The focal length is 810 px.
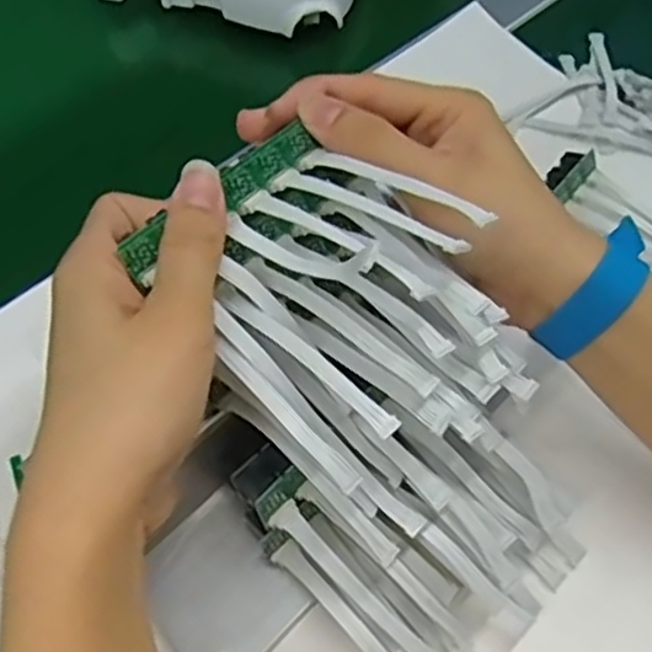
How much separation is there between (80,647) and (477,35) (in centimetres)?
48.4

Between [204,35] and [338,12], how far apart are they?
108mm

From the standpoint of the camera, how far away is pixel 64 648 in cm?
22.9

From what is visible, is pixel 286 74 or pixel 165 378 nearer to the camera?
pixel 165 378

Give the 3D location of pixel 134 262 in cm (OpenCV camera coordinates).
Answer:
(-7.0, -2.3, 29.5)

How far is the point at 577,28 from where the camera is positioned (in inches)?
22.46

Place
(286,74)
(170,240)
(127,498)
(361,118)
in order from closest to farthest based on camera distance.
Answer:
(127,498) → (170,240) → (361,118) → (286,74)

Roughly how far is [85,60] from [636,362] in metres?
0.69

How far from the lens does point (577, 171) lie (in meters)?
0.48

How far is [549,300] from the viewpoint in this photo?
32.5 cm

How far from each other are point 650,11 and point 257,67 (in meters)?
0.29

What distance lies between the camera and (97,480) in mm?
242

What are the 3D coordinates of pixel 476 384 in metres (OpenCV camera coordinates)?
(0.058, 0.022, 0.311)

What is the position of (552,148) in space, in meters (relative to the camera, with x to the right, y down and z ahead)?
(0.143, -0.112, 0.501)

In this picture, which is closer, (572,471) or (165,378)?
(165,378)

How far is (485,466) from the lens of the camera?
1.160ft

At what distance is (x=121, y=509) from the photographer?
0.797 ft

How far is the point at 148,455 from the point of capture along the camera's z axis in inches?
9.85

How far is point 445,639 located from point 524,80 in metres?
0.39

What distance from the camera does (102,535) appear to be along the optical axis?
0.781 ft

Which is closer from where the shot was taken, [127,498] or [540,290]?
[127,498]

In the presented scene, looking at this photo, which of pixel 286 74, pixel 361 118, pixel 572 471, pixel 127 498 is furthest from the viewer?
pixel 286 74

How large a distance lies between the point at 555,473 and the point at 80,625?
0.787 feet
